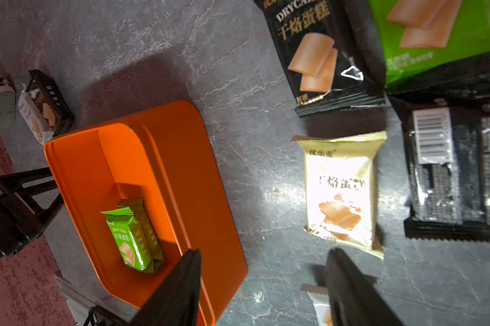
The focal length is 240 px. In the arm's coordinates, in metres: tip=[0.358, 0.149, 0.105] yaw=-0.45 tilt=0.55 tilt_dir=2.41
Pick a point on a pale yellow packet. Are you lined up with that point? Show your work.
Pale yellow packet: at (340, 166)
Spot straight below the gripper: (322, 177)
Error right in the picture ≈ 0.011 m
Error up in the picture ≈ 0.010 m
Picture right, in the arm's axes = (cos(yaw), sin(yaw)) = (cos(-0.45), sin(-0.45)) = (0.900, -0.435)
Picture up, in the arm's axes = (-sin(yaw), cos(yaw)) = (0.435, 0.900)
Move = error right × picture right + error up × picture up = 0.011 × (0.900, -0.435) + 0.010 × (0.435, 0.900) = (0.014, 0.004) m
New position = tip + move = (0.358, 0.149) + (0.014, 0.004) = (0.372, 0.153) m
Length of the move = √(0.014² + 0.004²) = 0.015 m
Lined up (within 0.02 m)? 0.015 < 0.02, so yes
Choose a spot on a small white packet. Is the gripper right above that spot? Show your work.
Small white packet: at (318, 294)
Spot straight below the gripper: (322, 177)
Error right in the picture ≈ 0.005 m
Error up in the picture ≈ -0.094 m
Picture right, in the arm's axes = (cos(yaw), sin(yaw)) = (cos(-0.45), sin(-0.45)) = (0.900, -0.435)
Picture up, in the arm's axes = (-sin(yaw), cos(yaw)) = (0.435, 0.900)
Move = error right × picture right + error up × picture up = 0.005 × (0.900, -0.435) + (-0.094) × (0.435, 0.900) = (-0.036, -0.087) m
New position = tip + move = (0.358, 0.149) + (-0.036, -0.087) = (0.322, 0.062) m
Length of the move = √((-0.036)² + (-0.087)²) = 0.094 m
Lined up (within 0.02 m)? 0.094 ≥ 0.02, so no
